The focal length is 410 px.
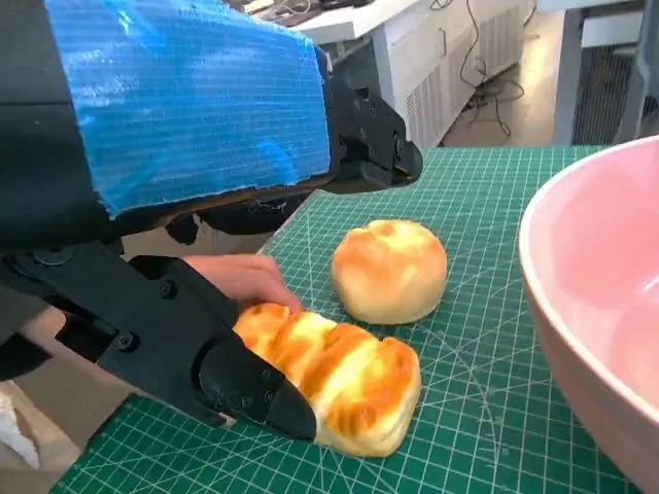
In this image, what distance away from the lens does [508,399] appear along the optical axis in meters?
0.204

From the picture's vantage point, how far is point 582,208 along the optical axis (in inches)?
7.69

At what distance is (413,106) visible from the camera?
163.1 centimetres

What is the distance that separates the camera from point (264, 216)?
1.232 m

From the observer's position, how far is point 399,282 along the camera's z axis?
0.230 m

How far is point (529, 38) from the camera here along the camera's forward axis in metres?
3.271

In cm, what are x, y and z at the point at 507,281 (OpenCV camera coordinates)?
(12.0, 2.2, 27.0)

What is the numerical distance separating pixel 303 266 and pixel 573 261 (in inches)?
7.68

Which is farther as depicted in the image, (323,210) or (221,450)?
(323,210)

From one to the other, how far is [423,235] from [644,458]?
6.19 inches

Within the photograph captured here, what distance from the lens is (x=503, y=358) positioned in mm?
224

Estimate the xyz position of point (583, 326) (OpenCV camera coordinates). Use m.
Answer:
(0.125, 0.038, 0.196)

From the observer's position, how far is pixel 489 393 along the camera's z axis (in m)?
0.209

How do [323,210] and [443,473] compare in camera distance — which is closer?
[443,473]

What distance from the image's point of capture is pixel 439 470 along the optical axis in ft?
0.602

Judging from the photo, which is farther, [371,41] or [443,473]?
[371,41]

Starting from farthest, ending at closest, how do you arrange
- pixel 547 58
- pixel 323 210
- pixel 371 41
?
pixel 547 58 → pixel 371 41 → pixel 323 210

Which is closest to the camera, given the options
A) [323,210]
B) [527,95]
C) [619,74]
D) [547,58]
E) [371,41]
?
[323,210]

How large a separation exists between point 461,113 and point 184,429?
240.0 centimetres

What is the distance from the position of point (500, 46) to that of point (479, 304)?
2.884 m

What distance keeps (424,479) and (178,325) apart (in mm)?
152

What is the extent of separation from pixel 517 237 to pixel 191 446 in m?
0.263

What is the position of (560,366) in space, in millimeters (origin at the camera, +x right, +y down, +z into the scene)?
(76, 39, 131)
